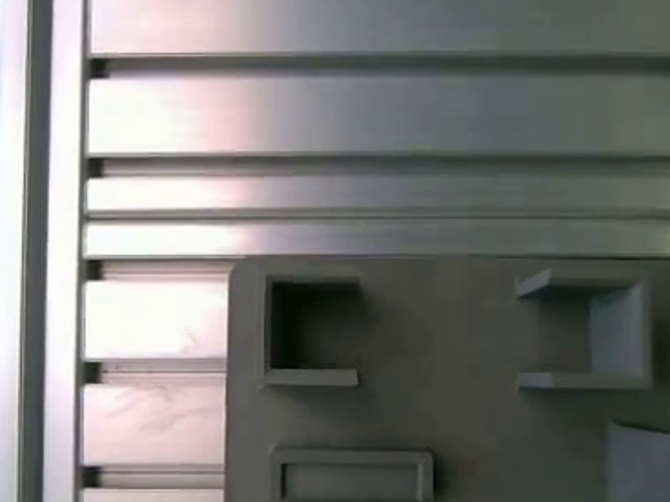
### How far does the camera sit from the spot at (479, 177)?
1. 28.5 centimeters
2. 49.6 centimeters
1

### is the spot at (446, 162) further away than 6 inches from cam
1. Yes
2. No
1

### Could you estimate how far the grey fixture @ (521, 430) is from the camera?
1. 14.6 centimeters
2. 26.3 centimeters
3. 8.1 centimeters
2

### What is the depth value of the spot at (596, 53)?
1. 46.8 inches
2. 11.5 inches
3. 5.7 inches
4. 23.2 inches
2

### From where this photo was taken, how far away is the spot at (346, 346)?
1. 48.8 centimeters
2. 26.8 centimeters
2

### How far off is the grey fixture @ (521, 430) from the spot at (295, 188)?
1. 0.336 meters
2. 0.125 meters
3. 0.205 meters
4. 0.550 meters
2

